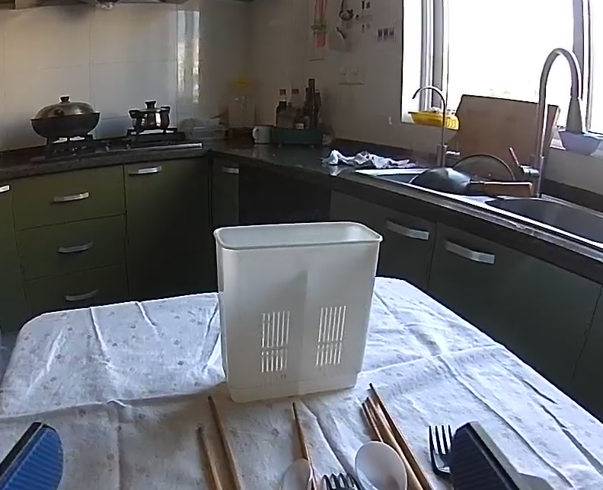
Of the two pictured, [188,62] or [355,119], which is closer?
[355,119]

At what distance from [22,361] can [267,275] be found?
31.9 centimetres

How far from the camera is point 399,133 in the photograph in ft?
6.082

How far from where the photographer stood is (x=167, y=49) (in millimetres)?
2339

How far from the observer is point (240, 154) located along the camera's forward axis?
5.983ft

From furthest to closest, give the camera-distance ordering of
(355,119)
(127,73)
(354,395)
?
(127,73) > (355,119) > (354,395)

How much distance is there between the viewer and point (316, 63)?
2.207 m

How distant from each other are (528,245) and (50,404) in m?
0.801

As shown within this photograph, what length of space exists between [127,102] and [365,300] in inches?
88.85

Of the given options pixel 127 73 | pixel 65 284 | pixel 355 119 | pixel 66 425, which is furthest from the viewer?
pixel 127 73

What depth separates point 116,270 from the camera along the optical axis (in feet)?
6.446

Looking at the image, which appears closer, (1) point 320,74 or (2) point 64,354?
(2) point 64,354

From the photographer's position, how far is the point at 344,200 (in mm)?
1284

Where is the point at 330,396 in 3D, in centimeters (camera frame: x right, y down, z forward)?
(3.0, 14.9, 44.9)

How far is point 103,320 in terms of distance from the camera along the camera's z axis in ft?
1.896

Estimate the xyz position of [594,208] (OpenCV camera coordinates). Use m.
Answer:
(0.829, -0.126, 1.140)

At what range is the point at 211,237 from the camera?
7.126 ft

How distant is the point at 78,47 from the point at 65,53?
0.078 m

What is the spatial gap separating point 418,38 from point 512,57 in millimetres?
439

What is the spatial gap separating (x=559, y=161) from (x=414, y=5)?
2.955 feet

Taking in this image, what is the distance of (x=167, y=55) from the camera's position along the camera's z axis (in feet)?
7.709

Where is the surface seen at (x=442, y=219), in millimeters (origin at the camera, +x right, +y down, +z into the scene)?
(306, -59, 987)

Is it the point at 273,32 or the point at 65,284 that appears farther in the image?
the point at 273,32
